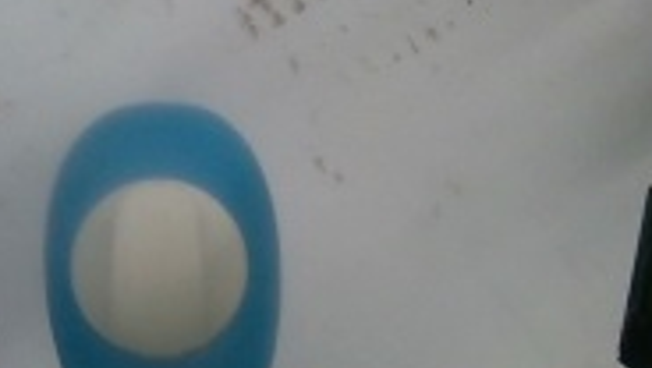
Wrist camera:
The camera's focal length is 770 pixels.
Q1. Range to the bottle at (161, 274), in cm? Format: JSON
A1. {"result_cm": 13.3}

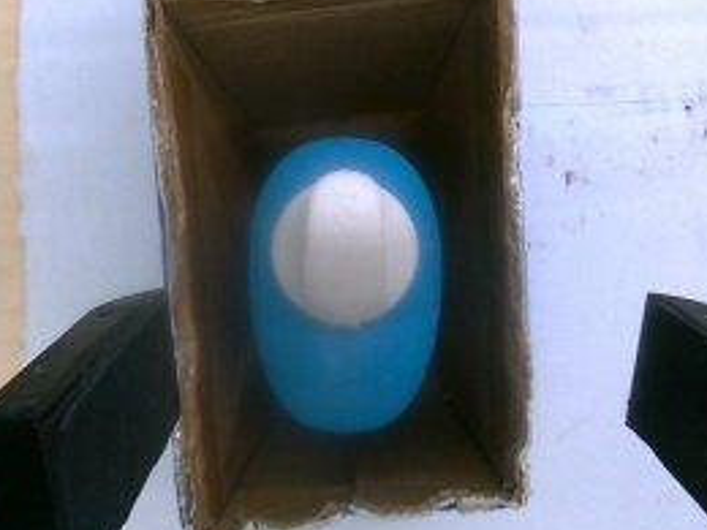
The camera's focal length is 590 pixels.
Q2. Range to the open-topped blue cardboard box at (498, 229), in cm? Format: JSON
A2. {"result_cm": 17.1}

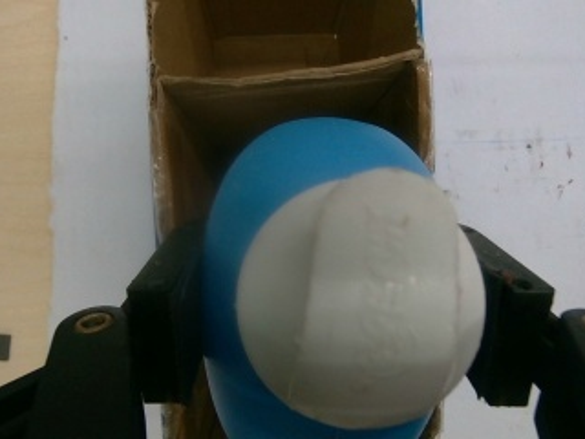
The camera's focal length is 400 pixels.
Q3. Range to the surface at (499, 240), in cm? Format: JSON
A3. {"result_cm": 30.9}

